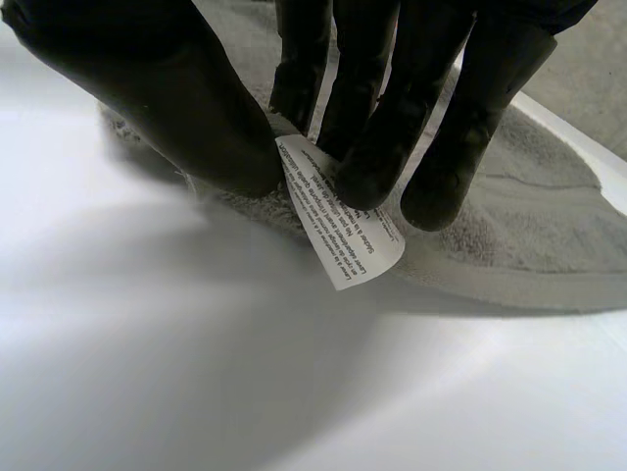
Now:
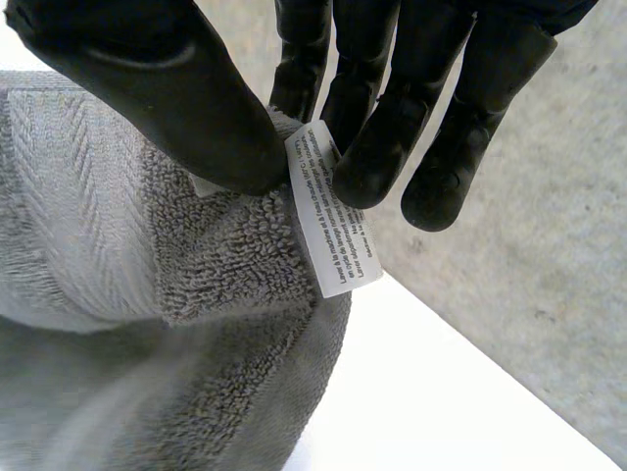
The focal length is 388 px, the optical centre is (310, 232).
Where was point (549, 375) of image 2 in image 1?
out of view
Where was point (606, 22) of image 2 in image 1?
out of view
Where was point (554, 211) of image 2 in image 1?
out of view
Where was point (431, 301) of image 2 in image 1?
out of view
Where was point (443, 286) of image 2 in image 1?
out of view
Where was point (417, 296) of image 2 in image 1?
out of view
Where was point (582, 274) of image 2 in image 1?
out of view
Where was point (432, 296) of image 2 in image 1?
out of view
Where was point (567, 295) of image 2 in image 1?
out of view
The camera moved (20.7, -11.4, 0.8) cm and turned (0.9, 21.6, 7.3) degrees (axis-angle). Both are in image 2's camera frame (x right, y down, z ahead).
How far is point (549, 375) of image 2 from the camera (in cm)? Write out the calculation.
Same point in image 1: out of view, so can't triangulate
Estimated depth ≈ 57.5 cm
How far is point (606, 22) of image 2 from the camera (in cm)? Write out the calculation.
Same point in image 1: out of view, so can't triangulate
Estimated depth ≈ 47.6 cm
